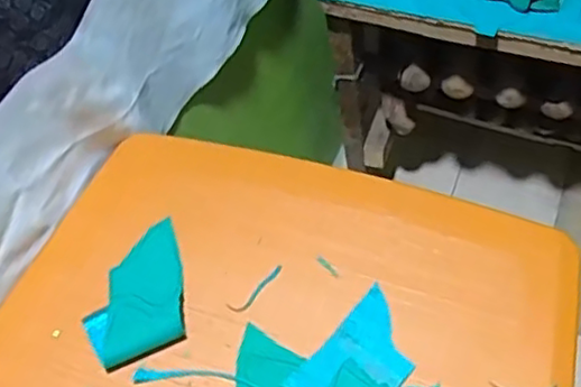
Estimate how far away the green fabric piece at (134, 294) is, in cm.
60.6
